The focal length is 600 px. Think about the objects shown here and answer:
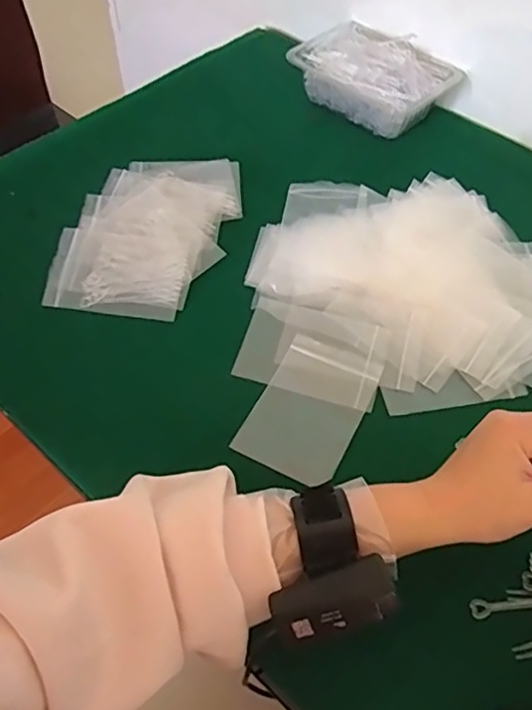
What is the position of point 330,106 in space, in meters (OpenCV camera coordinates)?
(0.077, -0.296, 0.724)

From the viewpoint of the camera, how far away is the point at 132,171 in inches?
24.51

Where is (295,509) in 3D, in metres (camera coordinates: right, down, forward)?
(0.018, 0.096, 0.369)

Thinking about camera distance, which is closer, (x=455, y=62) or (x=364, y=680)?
(x=364, y=680)

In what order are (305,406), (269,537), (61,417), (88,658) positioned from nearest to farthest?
(88,658), (269,537), (305,406), (61,417)

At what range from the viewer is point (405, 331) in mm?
518

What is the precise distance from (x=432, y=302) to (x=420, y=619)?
26.4 centimetres

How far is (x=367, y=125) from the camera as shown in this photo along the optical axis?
2.315 feet

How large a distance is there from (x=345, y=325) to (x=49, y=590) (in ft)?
1.054

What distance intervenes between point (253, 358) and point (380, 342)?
0.110 meters

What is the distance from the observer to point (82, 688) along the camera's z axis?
304 mm

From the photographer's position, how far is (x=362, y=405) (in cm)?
48.7

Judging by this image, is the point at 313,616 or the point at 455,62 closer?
the point at 313,616

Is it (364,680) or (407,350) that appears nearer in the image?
(364,680)

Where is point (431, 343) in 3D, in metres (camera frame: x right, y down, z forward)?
(0.142, -0.010, 0.513)

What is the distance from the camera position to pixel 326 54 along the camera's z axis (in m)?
0.709

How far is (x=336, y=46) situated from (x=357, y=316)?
0.384m

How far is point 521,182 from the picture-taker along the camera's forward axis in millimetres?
663

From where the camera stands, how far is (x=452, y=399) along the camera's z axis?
49.4 centimetres

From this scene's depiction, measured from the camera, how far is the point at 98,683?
12.18 inches

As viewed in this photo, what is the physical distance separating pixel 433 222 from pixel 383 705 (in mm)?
410

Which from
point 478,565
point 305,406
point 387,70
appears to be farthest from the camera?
point 387,70

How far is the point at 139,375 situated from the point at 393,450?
24.3 cm
